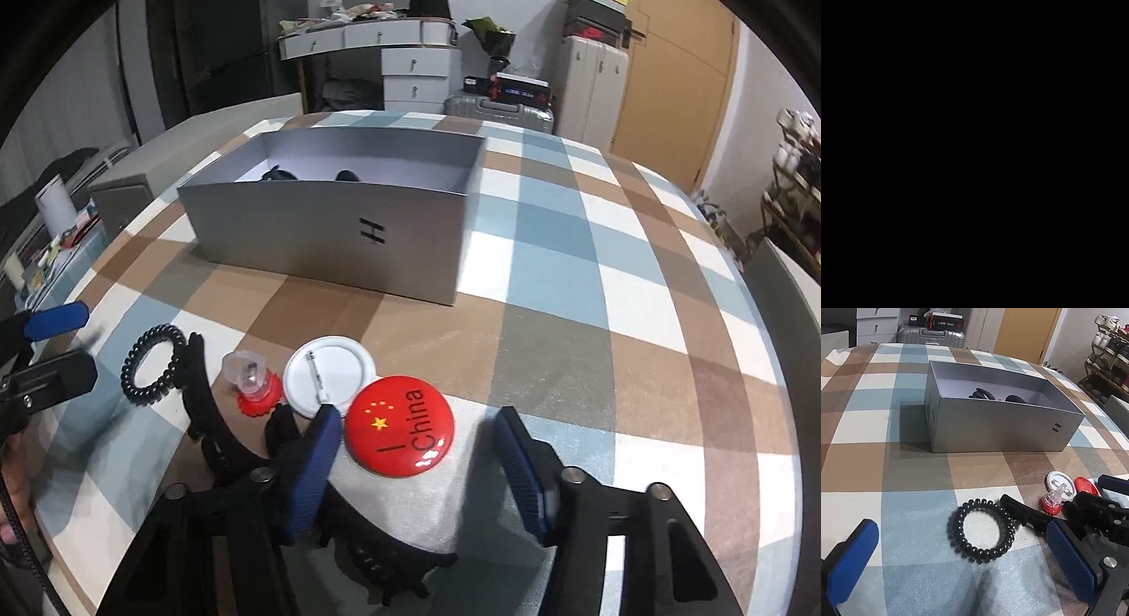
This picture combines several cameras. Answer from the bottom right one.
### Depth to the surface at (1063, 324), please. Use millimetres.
Its depth is about 1832 mm.

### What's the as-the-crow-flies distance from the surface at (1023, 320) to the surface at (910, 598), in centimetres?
They're about 247.8 cm apart.

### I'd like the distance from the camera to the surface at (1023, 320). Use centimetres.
Roughly 179.6 cm from the viewpoint.

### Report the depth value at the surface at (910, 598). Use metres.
Its depth is about 0.102 m.

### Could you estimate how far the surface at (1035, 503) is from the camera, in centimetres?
Depth: 18.5 cm.

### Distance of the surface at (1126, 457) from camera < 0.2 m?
nope

